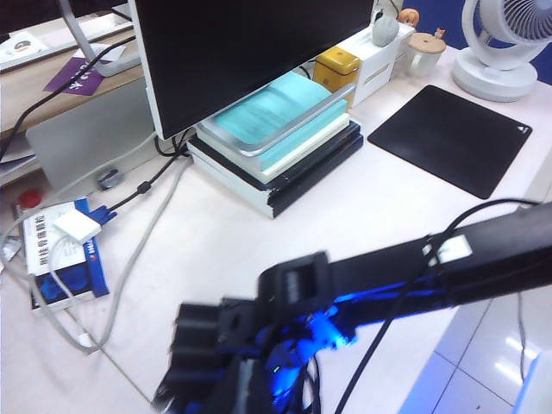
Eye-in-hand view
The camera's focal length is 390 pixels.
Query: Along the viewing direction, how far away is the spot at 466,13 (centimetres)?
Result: ~89.8 centimetres
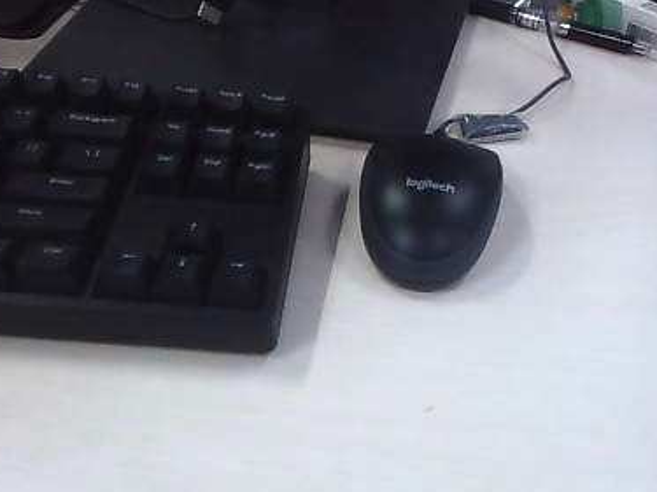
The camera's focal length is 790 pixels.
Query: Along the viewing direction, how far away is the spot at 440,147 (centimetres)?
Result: ~35.3 centimetres
